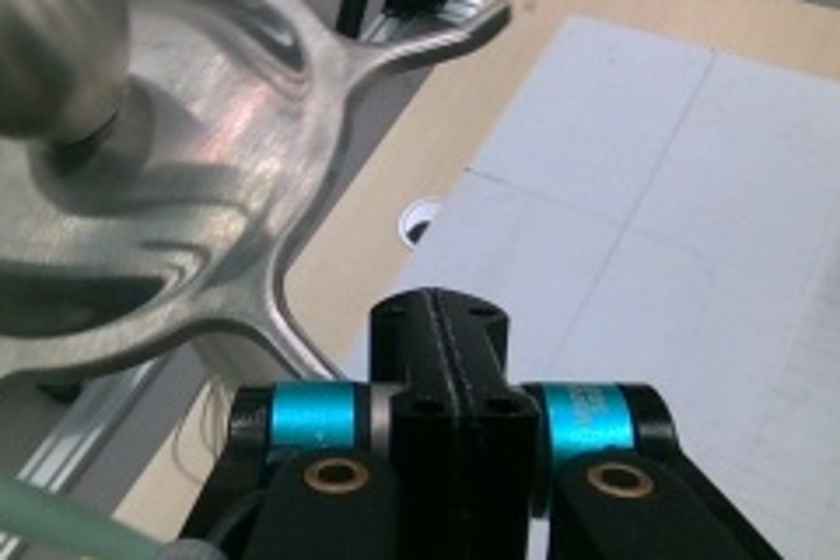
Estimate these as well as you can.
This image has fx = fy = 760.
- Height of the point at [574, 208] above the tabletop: 0.0 cm
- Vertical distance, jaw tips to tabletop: 37.7 cm
